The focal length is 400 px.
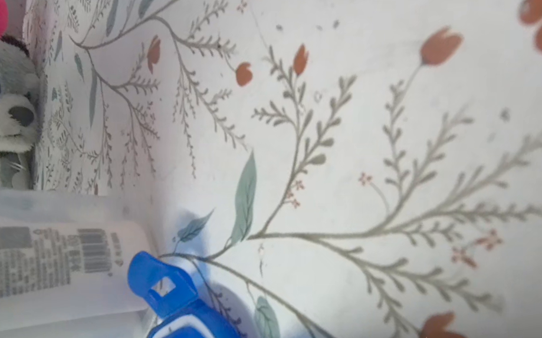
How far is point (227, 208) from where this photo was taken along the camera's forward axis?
0.137 metres

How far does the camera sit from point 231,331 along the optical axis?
4.75 inches

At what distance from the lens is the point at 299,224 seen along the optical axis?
4.27 inches

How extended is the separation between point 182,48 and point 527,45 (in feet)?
0.450

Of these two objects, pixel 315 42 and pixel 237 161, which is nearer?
pixel 315 42

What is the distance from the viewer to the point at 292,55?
0.386ft

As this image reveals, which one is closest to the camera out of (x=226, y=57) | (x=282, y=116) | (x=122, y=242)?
(x=282, y=116)

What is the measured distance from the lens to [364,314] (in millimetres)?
89

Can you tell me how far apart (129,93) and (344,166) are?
0.521ft

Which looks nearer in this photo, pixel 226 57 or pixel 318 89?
pixel 318 89

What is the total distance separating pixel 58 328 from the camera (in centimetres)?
15.1

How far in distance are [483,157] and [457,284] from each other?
0.023 metres

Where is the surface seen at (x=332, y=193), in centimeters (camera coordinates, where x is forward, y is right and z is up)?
(10.0, 1.6, -0.6)

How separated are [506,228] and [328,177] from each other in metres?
0.044

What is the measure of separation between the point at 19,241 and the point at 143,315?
0.057m

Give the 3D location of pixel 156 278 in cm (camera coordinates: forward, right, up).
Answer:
(14.6, -4.2, -3.8)

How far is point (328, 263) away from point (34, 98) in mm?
418

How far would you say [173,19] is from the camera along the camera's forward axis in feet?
0.605

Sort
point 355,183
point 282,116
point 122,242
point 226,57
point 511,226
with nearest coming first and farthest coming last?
point 511,226, point 355,183, point 282,116, point 226,57, point 122,242

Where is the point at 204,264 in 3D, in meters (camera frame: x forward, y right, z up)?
(0.146, -0.025, -0.034)

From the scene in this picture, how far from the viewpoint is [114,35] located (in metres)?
0.248

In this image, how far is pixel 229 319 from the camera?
130mm

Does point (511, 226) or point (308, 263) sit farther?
point (308, 263)
